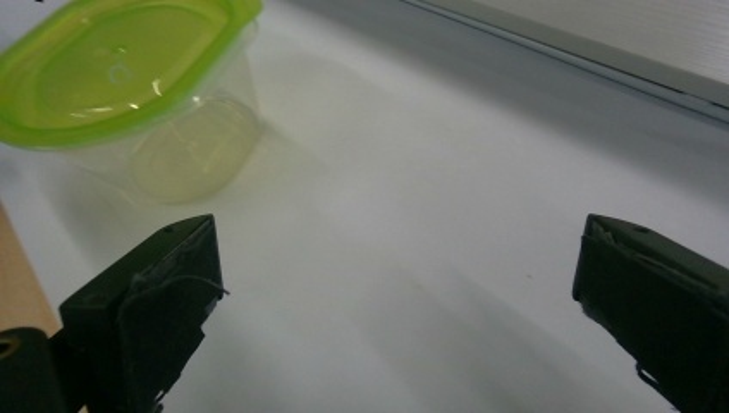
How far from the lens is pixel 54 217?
18.8 cm

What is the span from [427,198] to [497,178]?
1.24 inches

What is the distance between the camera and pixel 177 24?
166 mm

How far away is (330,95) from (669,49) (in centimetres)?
15.7

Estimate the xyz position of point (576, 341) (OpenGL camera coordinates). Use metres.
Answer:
(0.070, -0.045, -0.123)

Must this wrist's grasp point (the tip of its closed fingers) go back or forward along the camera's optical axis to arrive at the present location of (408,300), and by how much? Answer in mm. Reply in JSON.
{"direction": "forward", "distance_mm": 26}

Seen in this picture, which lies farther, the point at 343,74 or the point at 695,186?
the point at 343,74

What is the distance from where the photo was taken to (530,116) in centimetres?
17.5

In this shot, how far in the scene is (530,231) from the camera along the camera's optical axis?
0.476ft

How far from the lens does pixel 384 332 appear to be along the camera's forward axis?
5.27 inches

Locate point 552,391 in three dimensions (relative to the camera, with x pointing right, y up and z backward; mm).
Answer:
(59, -58, -116)

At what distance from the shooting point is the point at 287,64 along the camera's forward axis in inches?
8.86

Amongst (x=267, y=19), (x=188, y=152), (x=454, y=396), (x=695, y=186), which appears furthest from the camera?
(x=267, y=19)

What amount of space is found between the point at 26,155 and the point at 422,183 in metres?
0.228

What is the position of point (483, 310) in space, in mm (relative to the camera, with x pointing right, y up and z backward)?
(43, -37, -132)

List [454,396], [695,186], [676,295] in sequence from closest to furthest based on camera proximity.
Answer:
[676,295] < [454,396] < [695,186]

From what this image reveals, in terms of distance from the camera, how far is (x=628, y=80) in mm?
171

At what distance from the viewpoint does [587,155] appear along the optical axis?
15.9cm

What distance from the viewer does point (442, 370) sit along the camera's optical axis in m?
0.124

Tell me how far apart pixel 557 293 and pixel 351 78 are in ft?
0.488

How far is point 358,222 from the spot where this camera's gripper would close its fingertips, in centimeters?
4.9

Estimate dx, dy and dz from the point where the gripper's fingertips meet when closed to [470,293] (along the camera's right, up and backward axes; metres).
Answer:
(0.030, -0.025, -0.024)

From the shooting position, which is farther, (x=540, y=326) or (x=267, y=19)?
(x=267, y=19)

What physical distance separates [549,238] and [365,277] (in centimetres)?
7.2

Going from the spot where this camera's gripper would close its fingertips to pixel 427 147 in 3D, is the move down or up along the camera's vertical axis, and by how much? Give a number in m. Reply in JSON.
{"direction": "up", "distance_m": 0.034}

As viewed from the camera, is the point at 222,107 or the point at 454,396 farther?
the point at 222,107

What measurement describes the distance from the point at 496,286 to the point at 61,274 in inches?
7.48
